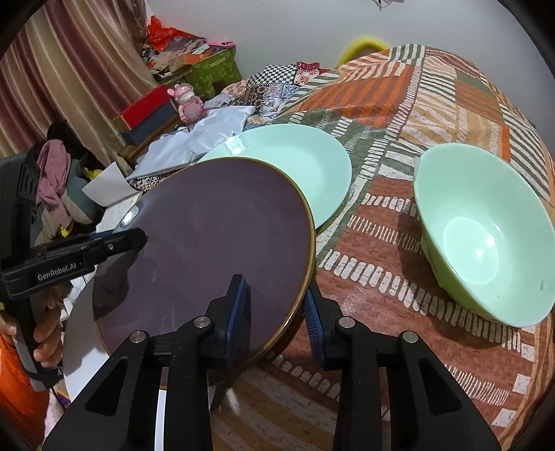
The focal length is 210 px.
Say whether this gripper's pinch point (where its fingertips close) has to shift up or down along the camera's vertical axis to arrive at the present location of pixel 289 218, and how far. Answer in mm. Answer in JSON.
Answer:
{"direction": "up", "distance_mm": 44}

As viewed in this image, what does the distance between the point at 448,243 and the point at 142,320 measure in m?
0.232

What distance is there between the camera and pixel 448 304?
3.71 inches

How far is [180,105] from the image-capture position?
764 mm

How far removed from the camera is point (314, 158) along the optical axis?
0.216 m

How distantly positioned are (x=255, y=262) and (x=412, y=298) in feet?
0.331

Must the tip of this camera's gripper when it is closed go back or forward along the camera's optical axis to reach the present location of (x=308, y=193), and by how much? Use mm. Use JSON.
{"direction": "forward", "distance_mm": 61}

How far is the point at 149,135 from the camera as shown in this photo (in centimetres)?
81.3

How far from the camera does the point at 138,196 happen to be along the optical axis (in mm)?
540

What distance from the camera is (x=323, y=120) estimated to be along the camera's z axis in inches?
10.61

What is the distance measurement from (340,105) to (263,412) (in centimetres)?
36.0

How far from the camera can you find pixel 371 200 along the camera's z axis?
0.165 metres

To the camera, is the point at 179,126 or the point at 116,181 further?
the point at 179,126

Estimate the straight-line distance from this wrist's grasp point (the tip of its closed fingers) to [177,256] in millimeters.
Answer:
80

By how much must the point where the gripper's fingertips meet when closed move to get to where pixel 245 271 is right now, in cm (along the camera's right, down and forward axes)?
(-1.7, -1.2, 0.1)

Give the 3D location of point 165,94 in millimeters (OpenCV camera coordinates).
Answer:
(-503, -647, 778)

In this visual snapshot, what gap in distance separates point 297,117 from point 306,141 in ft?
0.260

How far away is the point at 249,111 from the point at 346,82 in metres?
0.466

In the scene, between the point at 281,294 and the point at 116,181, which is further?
the point at 116,181

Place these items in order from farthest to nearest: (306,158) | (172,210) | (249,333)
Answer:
(306,158)
(172,210)
(249,333)

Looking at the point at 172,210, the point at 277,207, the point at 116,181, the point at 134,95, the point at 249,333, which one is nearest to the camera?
the point at 249,333

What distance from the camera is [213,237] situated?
15.4 centimetres

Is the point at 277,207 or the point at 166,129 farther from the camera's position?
the point at 166,129

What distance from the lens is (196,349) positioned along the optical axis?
60mm

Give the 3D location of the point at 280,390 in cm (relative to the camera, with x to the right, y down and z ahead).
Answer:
(0.5, 9.2, 9.8)

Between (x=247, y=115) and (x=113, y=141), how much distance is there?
112.1 centimetres

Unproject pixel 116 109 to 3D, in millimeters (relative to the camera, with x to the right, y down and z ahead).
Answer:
(-1095, -855, 1040)
